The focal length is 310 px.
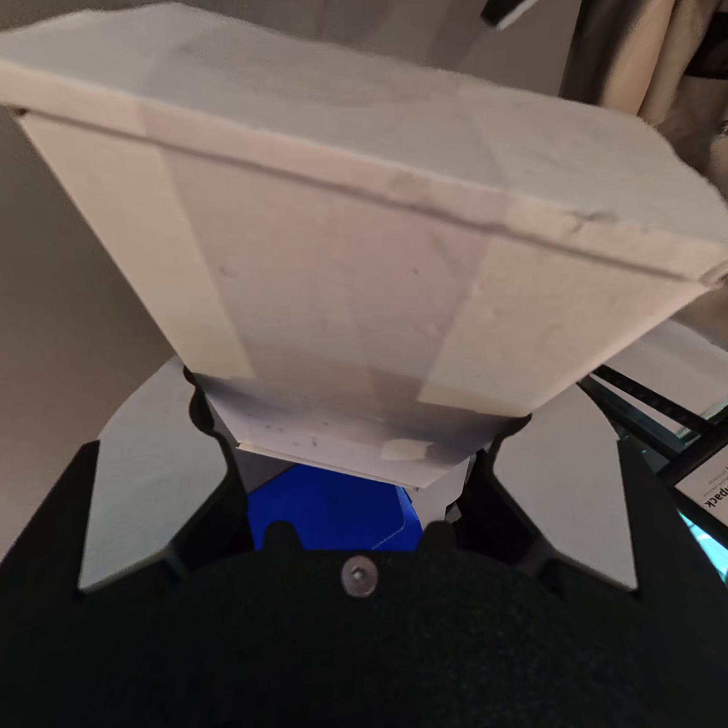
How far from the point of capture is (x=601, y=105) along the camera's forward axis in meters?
0.235

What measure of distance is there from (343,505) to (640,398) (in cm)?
58.7

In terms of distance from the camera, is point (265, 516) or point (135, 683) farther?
point (265, 516)

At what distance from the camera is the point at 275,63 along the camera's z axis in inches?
1.97

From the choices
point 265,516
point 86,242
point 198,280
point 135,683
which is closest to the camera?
point 135,683

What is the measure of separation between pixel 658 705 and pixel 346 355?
0.072 metres

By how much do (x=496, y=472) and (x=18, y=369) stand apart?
20.5cm

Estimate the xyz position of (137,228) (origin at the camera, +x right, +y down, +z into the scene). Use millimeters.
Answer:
(-40, -24, 54)

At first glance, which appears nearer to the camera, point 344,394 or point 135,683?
point 135,683

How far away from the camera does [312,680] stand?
3.9cm

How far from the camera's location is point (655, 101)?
9.20 inches

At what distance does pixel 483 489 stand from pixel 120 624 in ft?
0.233

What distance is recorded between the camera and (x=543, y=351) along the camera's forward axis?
0.061 m

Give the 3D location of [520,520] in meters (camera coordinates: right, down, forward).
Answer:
(0.031, 0.031, 0.061)

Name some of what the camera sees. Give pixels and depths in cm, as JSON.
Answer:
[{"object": "white mailer box", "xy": [354, 236], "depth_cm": 4.8}]

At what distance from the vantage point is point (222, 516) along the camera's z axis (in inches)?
2.63

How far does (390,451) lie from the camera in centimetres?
11.8

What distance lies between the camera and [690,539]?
0.188 feet
